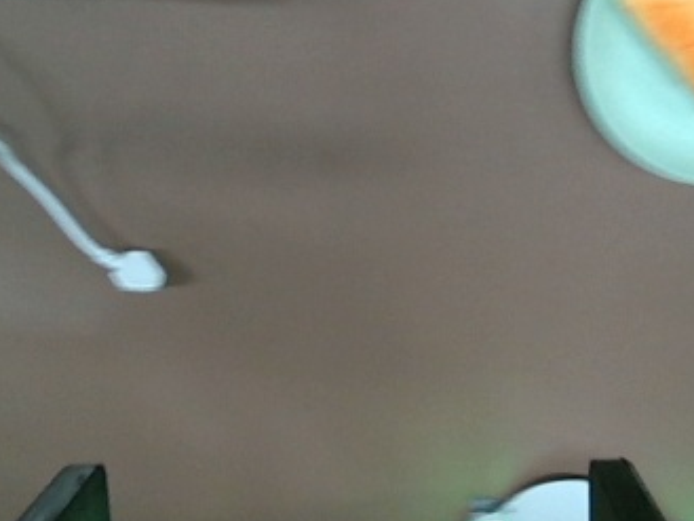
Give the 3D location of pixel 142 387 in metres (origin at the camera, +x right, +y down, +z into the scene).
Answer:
(-0.185, 0.113, 0.772)

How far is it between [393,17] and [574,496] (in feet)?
1.41

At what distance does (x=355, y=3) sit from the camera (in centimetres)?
56.5

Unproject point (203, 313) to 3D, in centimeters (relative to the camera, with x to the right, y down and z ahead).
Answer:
(-12.2, 4.4, 71.9)

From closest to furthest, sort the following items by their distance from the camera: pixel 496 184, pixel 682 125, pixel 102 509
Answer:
1. pixel 102 509
2. pixel 682 125
3. pixel 496 184

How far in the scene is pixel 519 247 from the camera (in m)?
0.63

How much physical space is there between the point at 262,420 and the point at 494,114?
14.08 inches

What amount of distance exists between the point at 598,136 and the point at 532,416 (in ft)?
0.84

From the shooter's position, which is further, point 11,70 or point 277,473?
point 277,473

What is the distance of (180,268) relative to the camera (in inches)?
27.67

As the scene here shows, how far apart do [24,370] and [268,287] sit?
0.27 m

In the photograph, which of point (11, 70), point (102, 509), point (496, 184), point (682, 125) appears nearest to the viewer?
point (102, 509)

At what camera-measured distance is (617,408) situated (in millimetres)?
675

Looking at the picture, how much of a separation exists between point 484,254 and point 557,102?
13.5 centimetres

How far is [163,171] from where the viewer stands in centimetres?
66.2

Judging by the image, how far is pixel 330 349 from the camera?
70.8 cm

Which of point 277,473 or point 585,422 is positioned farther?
point 277,473

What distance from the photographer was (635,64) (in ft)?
1.75

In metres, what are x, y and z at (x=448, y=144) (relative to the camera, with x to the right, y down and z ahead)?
(0.076, -0.087, 0.599)

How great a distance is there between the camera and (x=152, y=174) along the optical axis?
665 millimetres

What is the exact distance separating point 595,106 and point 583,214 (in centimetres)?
9.0

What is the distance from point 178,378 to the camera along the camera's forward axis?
758 millimetres
